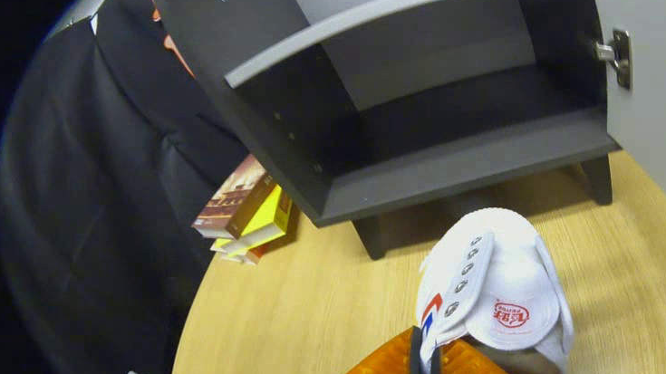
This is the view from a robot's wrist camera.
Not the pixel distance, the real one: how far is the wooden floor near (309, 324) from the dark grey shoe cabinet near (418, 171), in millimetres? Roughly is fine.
292

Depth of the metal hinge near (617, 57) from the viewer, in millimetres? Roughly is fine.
137

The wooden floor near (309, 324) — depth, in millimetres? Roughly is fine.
392

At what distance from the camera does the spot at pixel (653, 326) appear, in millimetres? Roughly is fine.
122

